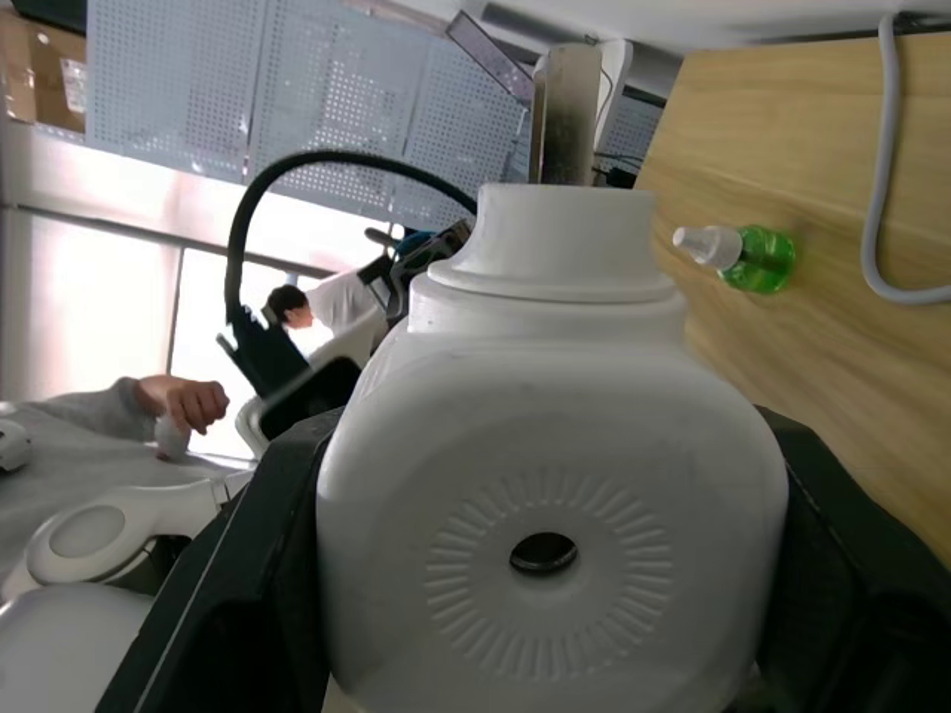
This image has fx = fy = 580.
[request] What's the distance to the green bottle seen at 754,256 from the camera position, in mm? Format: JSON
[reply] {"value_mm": 391}
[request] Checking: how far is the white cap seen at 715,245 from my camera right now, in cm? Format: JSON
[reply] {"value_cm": 39.0}
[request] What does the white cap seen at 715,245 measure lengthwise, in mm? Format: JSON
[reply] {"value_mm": 44}
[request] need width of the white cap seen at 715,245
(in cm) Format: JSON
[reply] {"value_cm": 2.7}
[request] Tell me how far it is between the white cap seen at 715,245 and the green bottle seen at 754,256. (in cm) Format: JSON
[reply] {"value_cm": 2.8}
